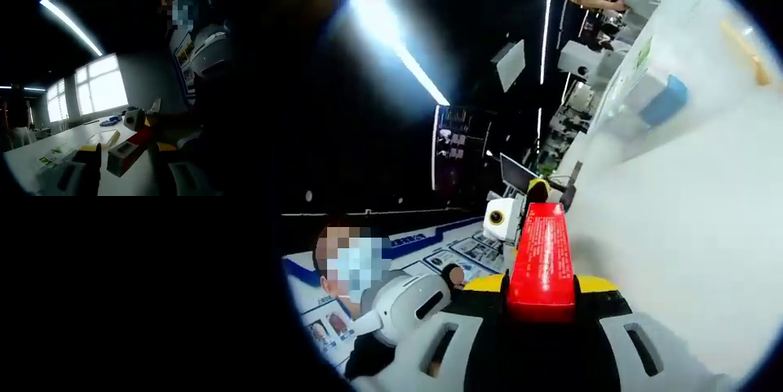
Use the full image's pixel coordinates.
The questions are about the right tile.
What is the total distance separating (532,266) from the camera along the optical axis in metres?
0.110

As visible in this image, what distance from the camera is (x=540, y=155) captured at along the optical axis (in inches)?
216.04

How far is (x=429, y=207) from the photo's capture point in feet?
9.923

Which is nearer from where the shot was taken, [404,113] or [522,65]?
[404,113]

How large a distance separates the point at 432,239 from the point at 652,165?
3136 mm

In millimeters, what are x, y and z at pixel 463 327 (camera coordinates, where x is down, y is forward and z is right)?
(53, 51, -32)

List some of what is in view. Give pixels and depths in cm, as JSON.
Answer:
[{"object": "long red medicine box", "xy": [541, 260], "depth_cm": 11.6}, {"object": "blue-and-white box", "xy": [656, 94], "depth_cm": 14.0}]

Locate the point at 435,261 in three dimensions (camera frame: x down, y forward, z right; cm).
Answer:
(87.0, 195.2, -144.4)

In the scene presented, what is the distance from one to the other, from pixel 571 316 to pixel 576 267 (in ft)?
0.652

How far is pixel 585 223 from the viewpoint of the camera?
0.326 meters

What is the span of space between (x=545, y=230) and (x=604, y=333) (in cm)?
10.9

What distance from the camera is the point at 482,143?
93.7cm

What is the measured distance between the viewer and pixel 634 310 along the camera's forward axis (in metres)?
0.100

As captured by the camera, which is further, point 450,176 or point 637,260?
point 450,176

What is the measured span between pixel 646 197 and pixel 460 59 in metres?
3.003

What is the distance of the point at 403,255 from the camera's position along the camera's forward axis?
1611mm

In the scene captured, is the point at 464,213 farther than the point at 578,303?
Yes

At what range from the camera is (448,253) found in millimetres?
2369
